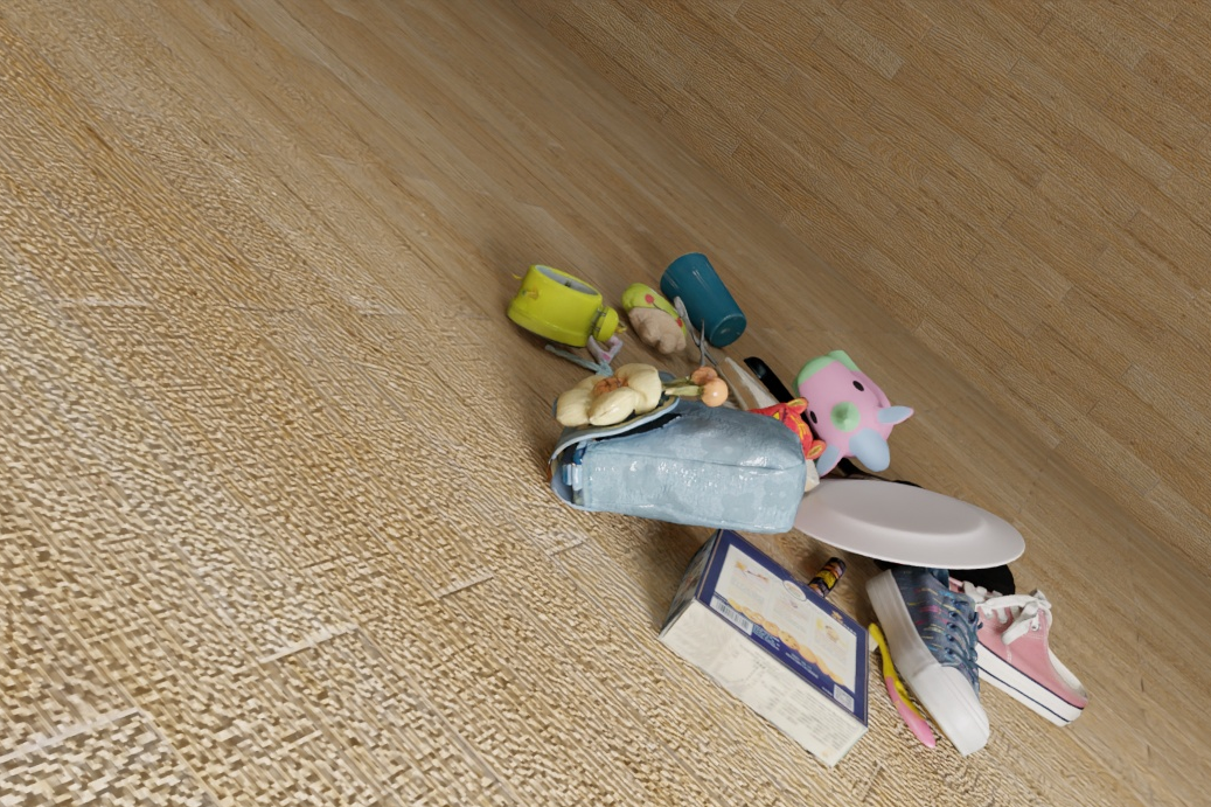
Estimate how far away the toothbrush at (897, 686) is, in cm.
86.7
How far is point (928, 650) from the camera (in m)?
0.85
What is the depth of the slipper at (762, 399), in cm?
114.5
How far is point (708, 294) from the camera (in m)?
1.41
